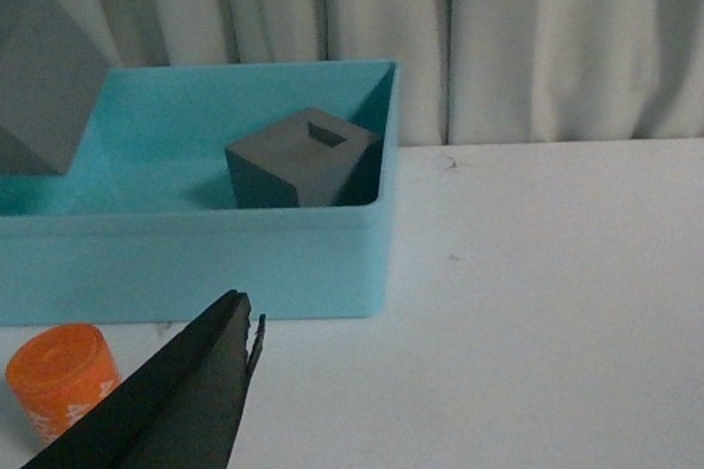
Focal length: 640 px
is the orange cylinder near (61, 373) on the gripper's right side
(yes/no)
No
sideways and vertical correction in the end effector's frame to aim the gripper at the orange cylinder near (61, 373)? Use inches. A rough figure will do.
8 to the left; 7 down
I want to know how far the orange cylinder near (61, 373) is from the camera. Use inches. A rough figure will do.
12
